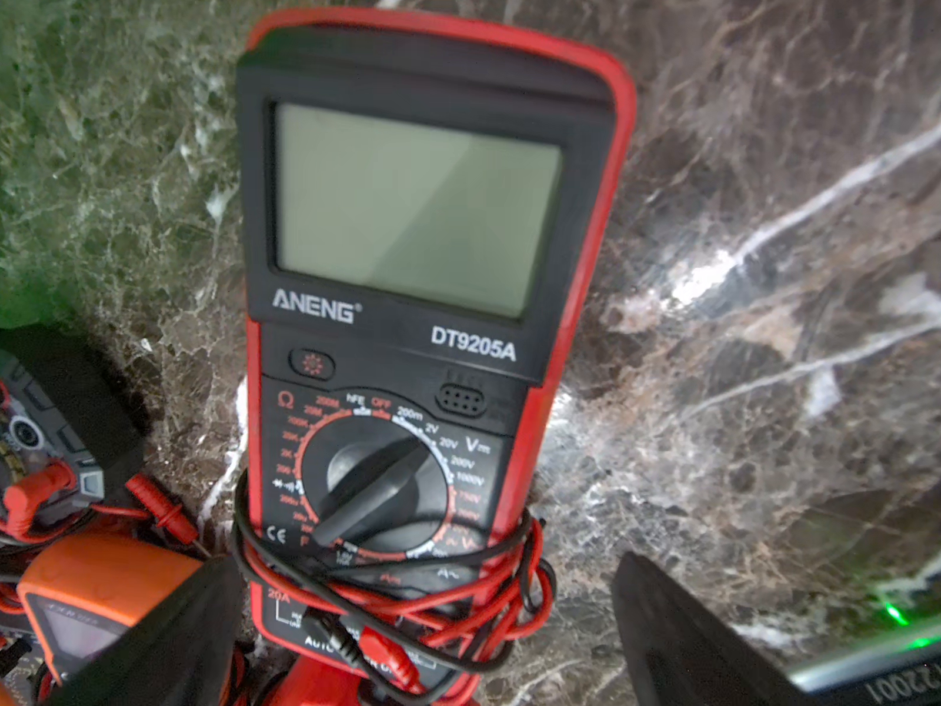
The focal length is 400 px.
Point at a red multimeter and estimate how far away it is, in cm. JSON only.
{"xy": [436, 138], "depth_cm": 7.7}
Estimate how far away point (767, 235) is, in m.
0.10
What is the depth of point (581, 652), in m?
0.17
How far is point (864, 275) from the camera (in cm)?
10.1
